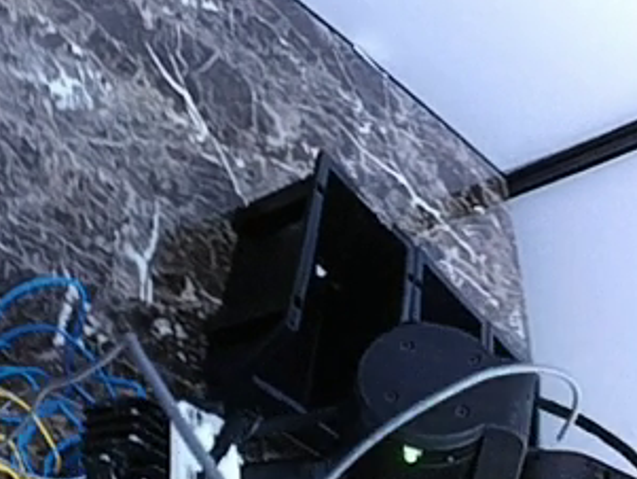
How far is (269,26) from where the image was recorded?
642 mm

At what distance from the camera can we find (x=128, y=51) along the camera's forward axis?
0.481m

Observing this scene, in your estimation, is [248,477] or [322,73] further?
[322,73]

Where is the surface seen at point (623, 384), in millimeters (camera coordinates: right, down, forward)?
(406, 197, 902)

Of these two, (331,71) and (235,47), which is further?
(331,71)

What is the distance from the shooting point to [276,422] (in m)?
0.439

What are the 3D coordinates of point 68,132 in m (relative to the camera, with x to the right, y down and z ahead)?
(-0.151, -0.064, 0.420)

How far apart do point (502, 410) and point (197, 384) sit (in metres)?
0.226

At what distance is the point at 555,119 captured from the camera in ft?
3.150

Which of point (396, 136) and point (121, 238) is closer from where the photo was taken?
point (121, 238)

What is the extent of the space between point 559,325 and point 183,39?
69.8cm

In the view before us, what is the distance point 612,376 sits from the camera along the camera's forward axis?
916 millimetres

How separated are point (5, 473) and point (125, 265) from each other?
0.150 m

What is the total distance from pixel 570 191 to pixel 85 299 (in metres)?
0.840

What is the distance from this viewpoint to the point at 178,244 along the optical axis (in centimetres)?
46.8

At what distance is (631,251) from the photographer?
95.8cm

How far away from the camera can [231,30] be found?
590 mm

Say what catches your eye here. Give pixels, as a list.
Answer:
- grey cable (180, 422)
- blue cable (17, 374)
